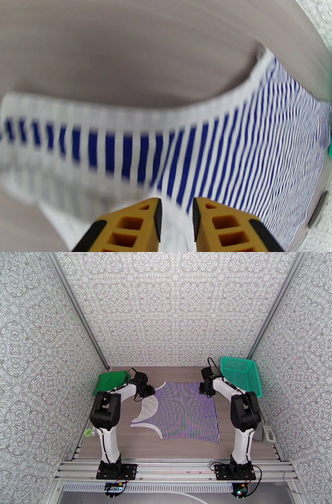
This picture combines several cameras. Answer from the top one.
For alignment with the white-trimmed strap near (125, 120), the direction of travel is left.
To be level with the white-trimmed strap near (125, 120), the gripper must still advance 2.8 cm.
